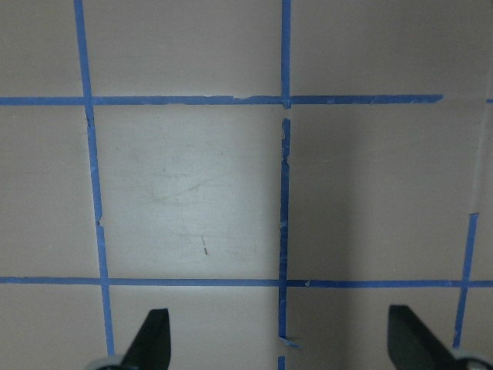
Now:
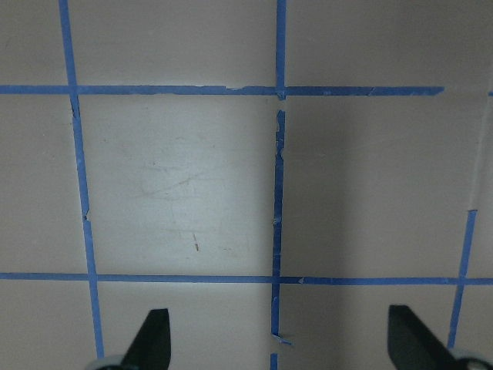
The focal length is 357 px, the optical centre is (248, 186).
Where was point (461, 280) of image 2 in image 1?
[465, 282]
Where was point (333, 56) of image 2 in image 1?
[336, 67]
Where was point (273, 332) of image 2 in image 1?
[280, 335]
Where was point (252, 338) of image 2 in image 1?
[260, 340]
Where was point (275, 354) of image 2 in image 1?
[283, 357]
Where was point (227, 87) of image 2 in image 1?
[235, 97]
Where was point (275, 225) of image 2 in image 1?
[281, 229]
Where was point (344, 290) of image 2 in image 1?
[350, 293]
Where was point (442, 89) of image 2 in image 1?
[441, 96]
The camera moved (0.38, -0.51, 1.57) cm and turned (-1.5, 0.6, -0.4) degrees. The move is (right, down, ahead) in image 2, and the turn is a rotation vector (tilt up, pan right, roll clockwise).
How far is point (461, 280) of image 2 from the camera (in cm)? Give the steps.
Match in image 1: (465, 282)
Lens distortion: small
Corrected for the turn = (465, 282) rotated by (1.5, -0.6, 0.4) degrees = (458, 273)
Disparity in y = 273 - 280 = -7 px, too small to triangulate
Depth by eye: about 46.2 cm
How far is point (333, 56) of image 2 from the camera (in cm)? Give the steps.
Match in image 1: (336, 67)
Lens distortion: small
Corrected for the turn = (336, 67) rotated by (1.5, -0.6, 0.4) degrees = (334, 57)
Disparity in x = 334 - 333 = 1 px, too small to triangulate
Depth by eye: about 39.7 cm
